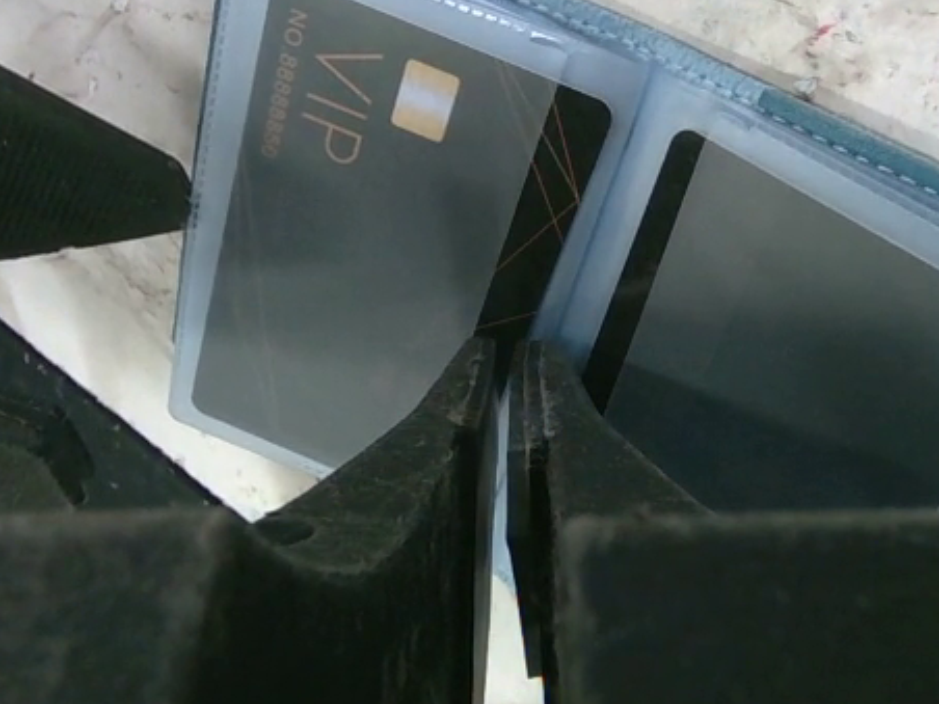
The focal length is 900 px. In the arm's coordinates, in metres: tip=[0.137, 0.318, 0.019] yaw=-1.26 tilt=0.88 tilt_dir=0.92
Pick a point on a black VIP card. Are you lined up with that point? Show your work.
Black VIP card: pixel (420, 152)
Going straight down, the gripper lands at: (541, 345)
Error right in the picture ≈ -0.011 m
Error up in the picture ≈ 0.034 m
Picture right, in the arm's axes = (cos(yaw), sin(yaw)) = (cos(-1.26), sin(-1.26)) = (0.306, -0.952)
Picture up, in the arm's axes = (-sin(yaw), cos(yaw)) = (0.952, 0.306)
Move = error right · picture right + error up · picture up = -0.011 · (0.306, -0.952) + 0.034 · (0.952, 0.306) = (0.029, 0.021) m
Target = tip + move = (0.137, 0.318) + (0.029, 0.021) = (0.166, 0.339) m
Distance to move = √(0.029² + 0.021²) = 0.036 m
Lined up (within 0.02 m)? 0.036 ≥ 0.02, so no
